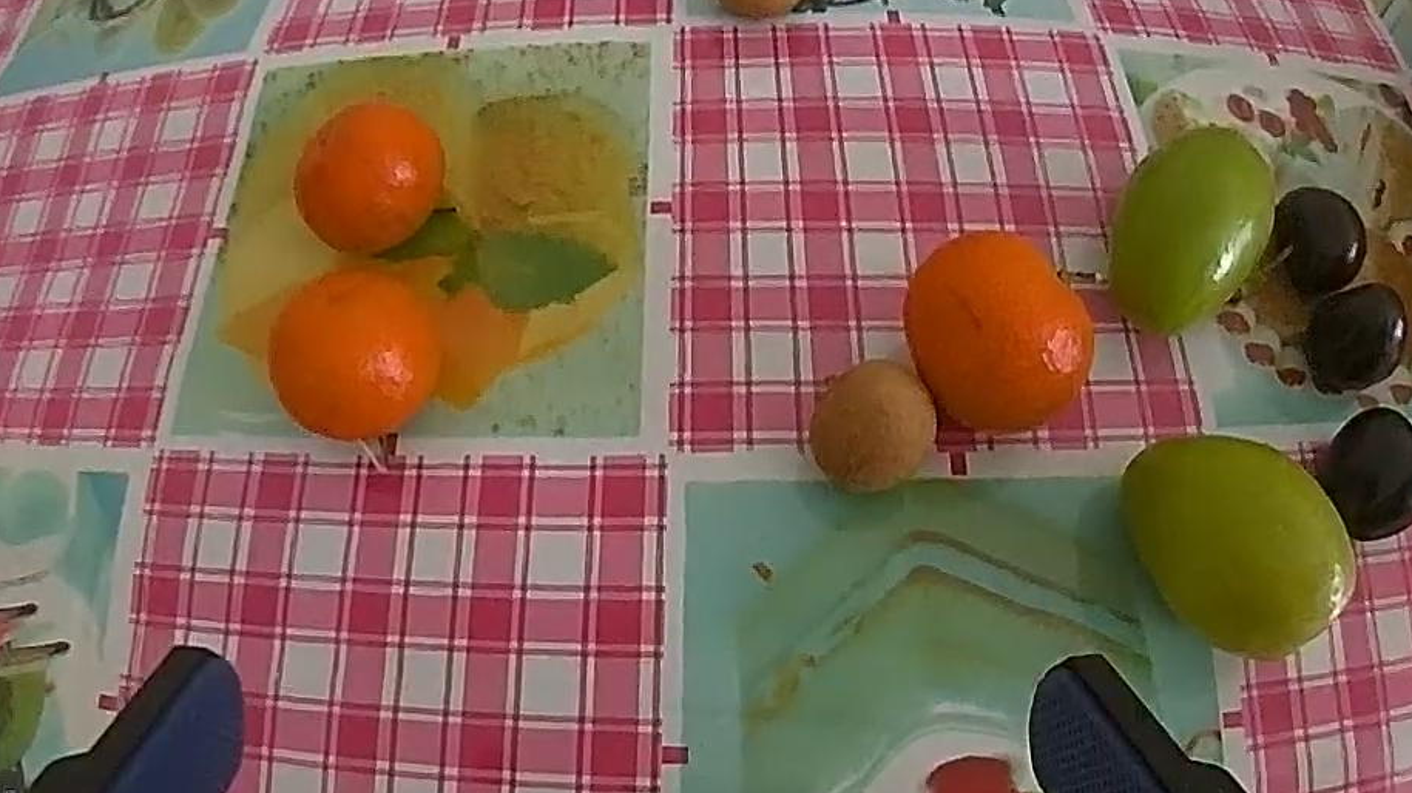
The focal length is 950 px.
[request] From where this photo was taken, how far away is the green mango at x=1233, y=526 (inches)?
[reply] 5.9 inches
[request] How far apart, point to point, are the green mango at x=1233, y=526 and the small brown fruit at x=874, y=429 (inches)?
[reply] 2.9 inches
[request] Planning a pinch grasp: is the small brown fruit at x=874, y=429 narrower than the 2 inches finger gap? Return a boolean.
[reply] true
